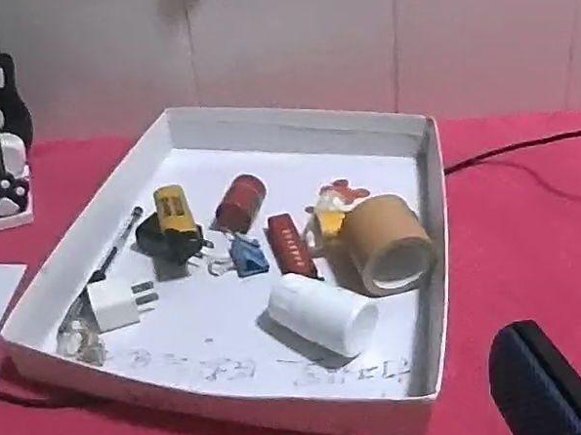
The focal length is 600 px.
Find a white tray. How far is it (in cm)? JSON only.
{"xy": [206, 353], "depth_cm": 35.4}
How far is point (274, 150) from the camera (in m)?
0.56
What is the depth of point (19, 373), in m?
0.35
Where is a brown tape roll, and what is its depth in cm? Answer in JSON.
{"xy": [391, 248], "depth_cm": 35.9}
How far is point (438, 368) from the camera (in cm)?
27.9
